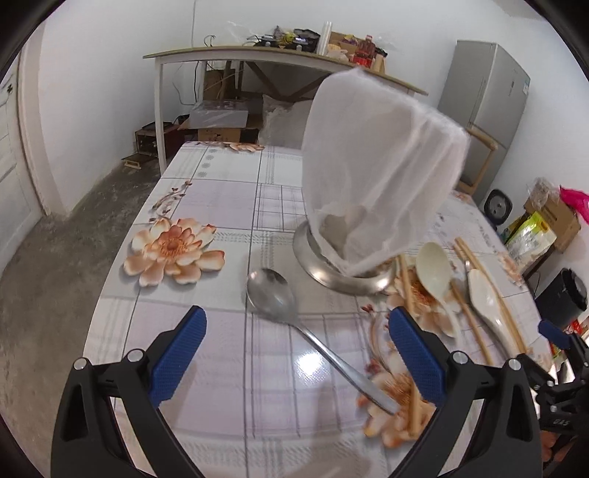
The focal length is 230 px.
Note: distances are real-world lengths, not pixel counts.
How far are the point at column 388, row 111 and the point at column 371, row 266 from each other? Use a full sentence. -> Measured point to point, the point at column 388, row 111 and the point at column 371, row 266 are 107mm apart.
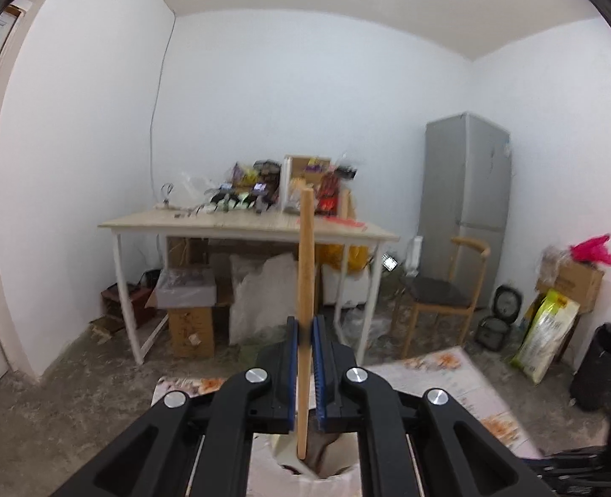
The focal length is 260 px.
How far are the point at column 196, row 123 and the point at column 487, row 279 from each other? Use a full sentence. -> Measured point to point, the point at column 196, row 123 and the point at column 487, row 279 are 2866mm apart.
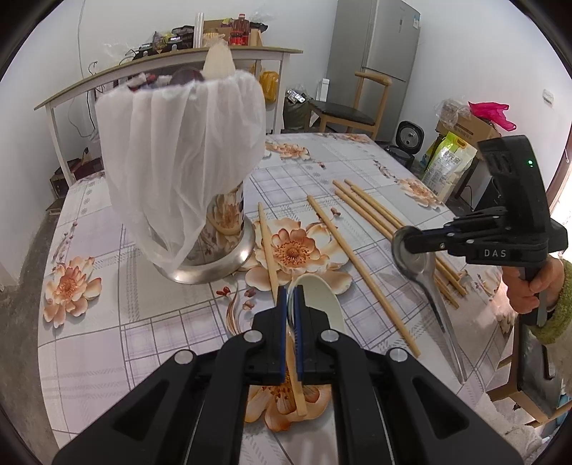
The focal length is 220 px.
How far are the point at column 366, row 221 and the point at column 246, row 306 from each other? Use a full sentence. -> Measured point to point, the point at column 366, row 221 and the point at column 246, row 306 are 193mm apart.
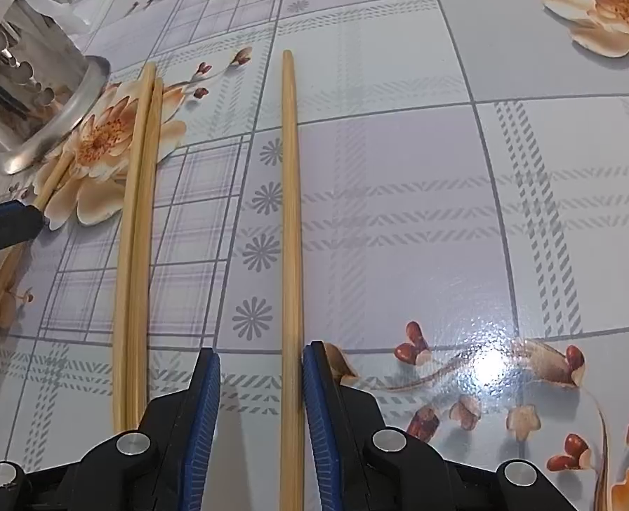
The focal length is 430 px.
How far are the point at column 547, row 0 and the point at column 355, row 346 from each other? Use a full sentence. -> Measured point to point, the point at column 547, row 0 and the point at column 355, row 346 are 211mm apart.
